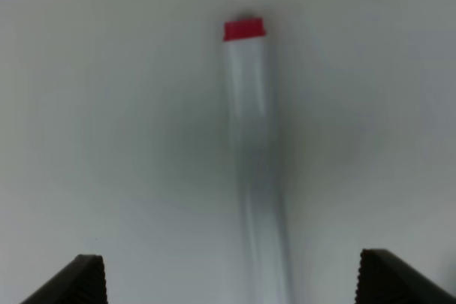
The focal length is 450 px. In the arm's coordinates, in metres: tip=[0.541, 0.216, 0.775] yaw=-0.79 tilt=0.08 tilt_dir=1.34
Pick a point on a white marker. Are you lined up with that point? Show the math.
White marker: at (255, 182)
Where the gripper would land: (232, 195)
Gap right in the picture ≈ 0.008 m
Gap up in the picture ≈ 0.005 m
Picture right, in the arm's axes = (cos(yaw), sin(yaw)) = (cos(-0.79), sin(-0.79)) = (0.704, -0.710)
Picture up, in the arm's axes = (-sin(yaw), cos(yaw)) = (0.710, 0.704)
Move = gap right * picture right + gap up * picture up = 0.008 * (0.704, -0.710) + 0.005 * (0.710, 0.704) = (0.009, -0.002) m
Goal = tip + move = (0.541, 0.216) + (0.009, -0.002) = (0.550, 0.214) m
Length of the move = sqrt(0.009^2 + (-0.002)^2) = 0.009 m
Lined up (within 0.02 m)? 0.009 < 0.02, so yes
